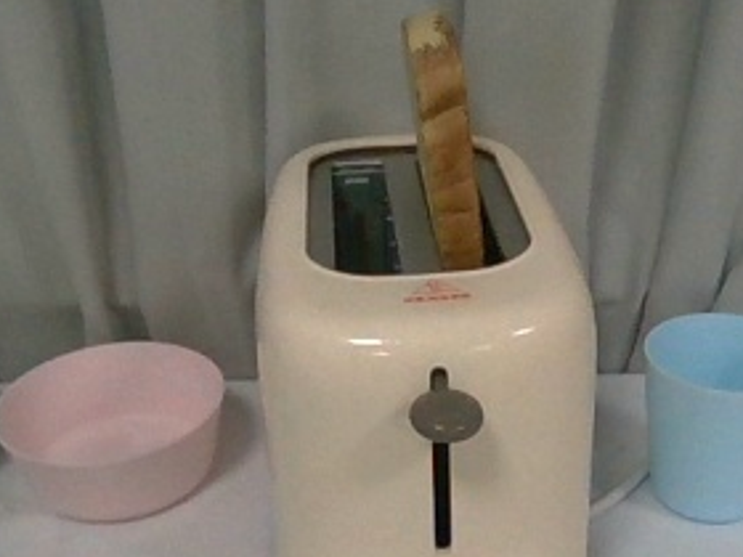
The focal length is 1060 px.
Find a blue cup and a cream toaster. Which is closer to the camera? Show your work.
Blue cup: pixel (728, 449), depth ≈ 48.4 cm
Cream toaster: pixel (428, 393), depth ≈ 35.2 cm
Comparison: 35.2 < 48.4
Answer: cream toaster
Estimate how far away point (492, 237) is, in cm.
43.2
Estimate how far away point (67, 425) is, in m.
0.583
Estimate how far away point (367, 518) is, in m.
0.385
